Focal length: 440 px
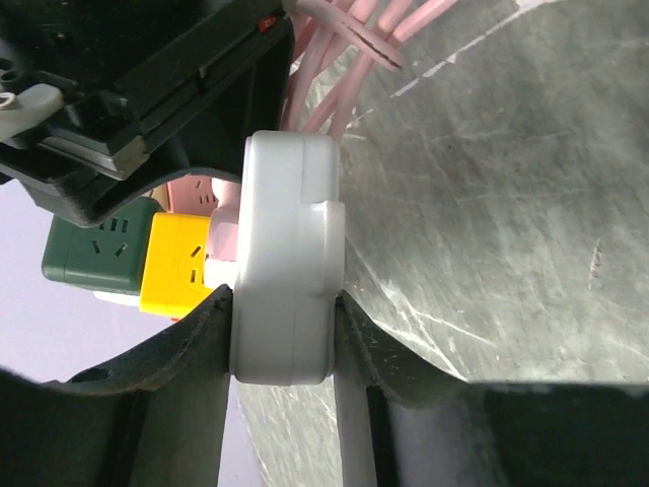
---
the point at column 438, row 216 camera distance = 24 cm
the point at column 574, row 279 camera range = 18 cm
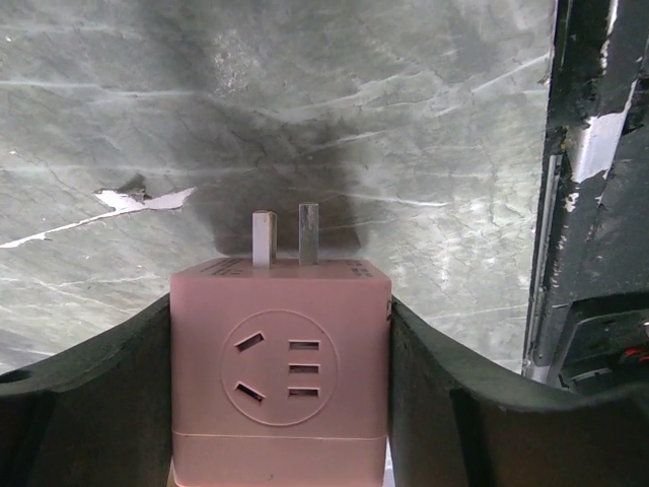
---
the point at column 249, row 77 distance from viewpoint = 10 cm
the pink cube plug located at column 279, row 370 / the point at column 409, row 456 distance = 4 cm
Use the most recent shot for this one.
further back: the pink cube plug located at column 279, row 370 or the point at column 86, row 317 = The point at column 86, row 317
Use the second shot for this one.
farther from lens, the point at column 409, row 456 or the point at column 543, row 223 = The point at column 543, row 223
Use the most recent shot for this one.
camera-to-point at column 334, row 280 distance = 11 cm
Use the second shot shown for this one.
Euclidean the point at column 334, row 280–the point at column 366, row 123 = 4 cm
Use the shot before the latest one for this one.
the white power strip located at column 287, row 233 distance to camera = 13 cm
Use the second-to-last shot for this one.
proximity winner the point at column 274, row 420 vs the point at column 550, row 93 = The point at column 550, row 93
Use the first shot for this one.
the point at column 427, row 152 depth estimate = 24 cm
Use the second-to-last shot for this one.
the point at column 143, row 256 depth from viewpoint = 24 cm
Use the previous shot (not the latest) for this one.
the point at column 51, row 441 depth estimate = 4 cm
